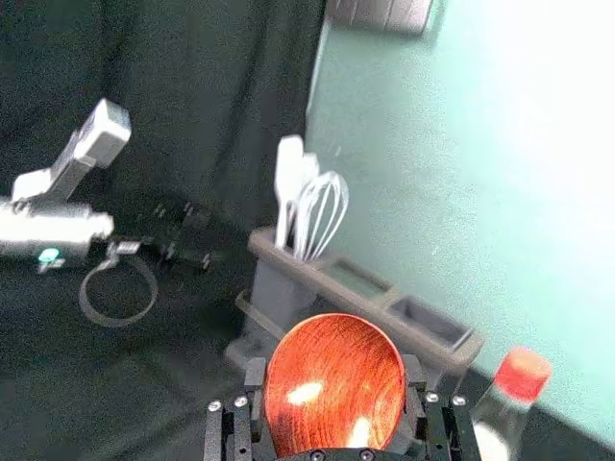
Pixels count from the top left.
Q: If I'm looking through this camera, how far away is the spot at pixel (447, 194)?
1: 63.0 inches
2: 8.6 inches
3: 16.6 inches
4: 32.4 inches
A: 4
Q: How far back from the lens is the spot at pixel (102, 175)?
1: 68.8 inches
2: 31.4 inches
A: 2
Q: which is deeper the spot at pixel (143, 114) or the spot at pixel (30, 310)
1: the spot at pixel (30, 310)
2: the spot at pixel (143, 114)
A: 2
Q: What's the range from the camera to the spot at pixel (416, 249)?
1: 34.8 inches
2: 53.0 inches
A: 1
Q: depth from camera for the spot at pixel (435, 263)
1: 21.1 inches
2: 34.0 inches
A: 2
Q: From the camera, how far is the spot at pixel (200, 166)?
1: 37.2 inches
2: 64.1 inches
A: 1
